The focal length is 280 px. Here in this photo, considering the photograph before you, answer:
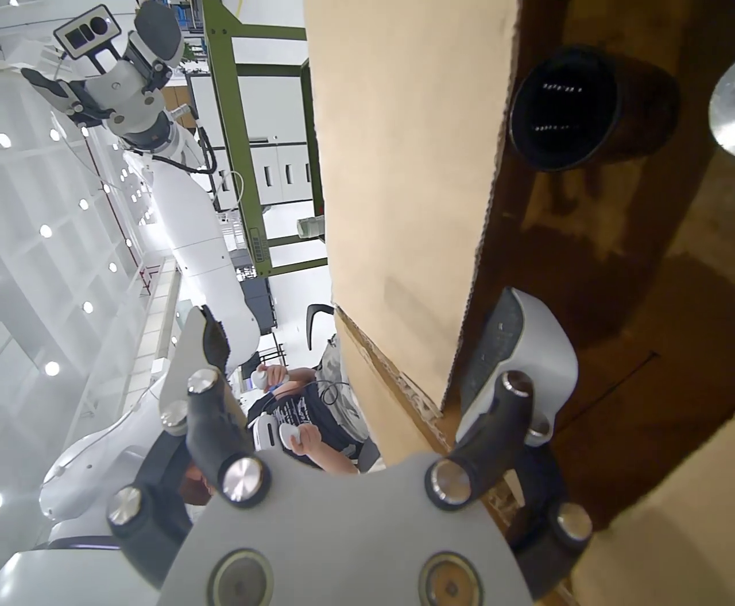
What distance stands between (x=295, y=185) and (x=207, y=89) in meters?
0.64

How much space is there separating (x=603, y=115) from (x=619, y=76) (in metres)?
0.01

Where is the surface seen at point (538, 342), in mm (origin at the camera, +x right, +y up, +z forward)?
(53, -15, 78)

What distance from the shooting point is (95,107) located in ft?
0.83

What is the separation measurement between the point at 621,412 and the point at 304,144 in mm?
1776

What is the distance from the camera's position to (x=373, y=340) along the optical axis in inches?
6.92

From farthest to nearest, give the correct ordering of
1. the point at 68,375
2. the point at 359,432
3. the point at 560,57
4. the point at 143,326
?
1. the point at 143,326
2. the point at 68,375
3. the point at 359,432
4. the point at 560,57

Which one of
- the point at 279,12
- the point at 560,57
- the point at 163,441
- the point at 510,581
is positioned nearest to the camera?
the point at 510,581

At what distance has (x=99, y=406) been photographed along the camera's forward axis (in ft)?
14.22

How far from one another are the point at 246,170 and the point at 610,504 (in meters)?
0.81

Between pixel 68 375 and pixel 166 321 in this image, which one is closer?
pixel 68 375

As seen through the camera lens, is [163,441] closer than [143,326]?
Yes

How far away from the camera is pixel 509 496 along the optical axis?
0.10m

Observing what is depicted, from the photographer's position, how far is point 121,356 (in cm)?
515.1

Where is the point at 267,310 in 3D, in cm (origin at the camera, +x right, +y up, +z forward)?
(-196.7, -39.6, 603.1)

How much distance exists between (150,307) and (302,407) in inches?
258.94

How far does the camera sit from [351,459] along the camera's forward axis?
93.5 cm

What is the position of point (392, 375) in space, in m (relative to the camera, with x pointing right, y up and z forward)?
(0.020, -0.048, 0.158)

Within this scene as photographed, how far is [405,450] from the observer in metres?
0.16

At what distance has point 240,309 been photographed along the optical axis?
18.00 inches

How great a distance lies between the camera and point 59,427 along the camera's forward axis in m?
3.68

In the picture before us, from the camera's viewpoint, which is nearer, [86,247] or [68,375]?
[68,375]

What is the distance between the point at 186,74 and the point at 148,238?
20.673 feet
